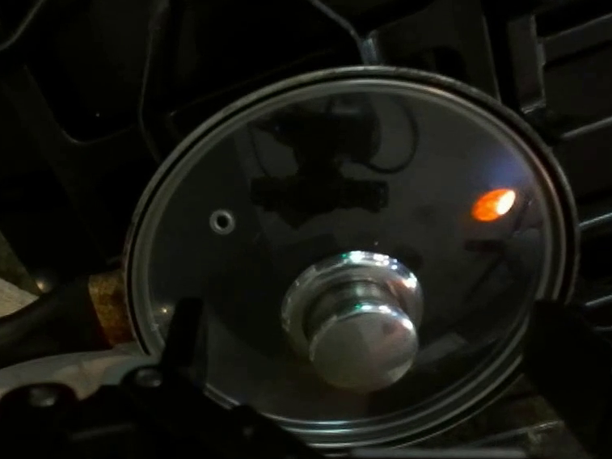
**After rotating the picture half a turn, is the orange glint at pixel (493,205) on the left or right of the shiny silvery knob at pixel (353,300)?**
Left

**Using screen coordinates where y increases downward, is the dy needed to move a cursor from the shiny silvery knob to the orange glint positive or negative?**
Negative

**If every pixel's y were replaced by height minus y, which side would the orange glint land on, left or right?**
Right

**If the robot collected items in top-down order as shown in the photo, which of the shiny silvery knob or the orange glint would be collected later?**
The shiny silvery knob

